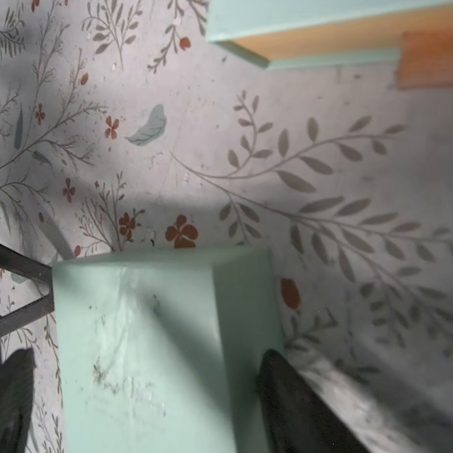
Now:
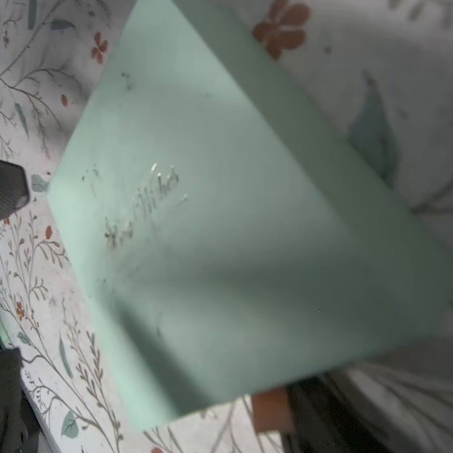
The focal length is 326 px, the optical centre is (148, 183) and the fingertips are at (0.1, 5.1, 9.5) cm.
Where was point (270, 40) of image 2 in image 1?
[176, 240]
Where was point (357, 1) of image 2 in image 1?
[221, 240]
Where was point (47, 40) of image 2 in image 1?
[29, 164]
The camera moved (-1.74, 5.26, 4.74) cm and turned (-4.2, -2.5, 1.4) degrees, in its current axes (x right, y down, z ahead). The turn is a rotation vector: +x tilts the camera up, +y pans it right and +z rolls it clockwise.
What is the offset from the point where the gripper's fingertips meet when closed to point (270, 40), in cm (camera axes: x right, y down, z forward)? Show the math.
Same point in image 1: (176, 240)
Lens distortion: small, but non-square pixels can throw off triangulation
Depth by eye ≈ 9.7 cm
Right of the camera ≈ 3.6 cm
Down from the camera ≈ -4.0 cm
Offset = (right, down, depth) − fingertips = (3.6, -4.0, 9.7) − (0.1, 5.1, 9.5) = (3.5, -9.1, 0.2) cm
Would the fingertips close on that exact spot? no
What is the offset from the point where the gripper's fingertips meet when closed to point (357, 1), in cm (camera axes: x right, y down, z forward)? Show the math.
Same point in image 1: (221, 240)
Lens distortion: small, but non-square pixels can throw off triangulation
Depth by eye ≈ 8.0 cm
Right of the camera ≈ 5.2 cm
Down from the camera ≈ -4.2 cm
Offset = (right, down, depth) − fingertips = (5.2, -4.2, 8.0) − (0.1, 5.1, 9.5) = (5.1, -9.3, -1.5) cm
Would the fingertips close on that exact spot? no
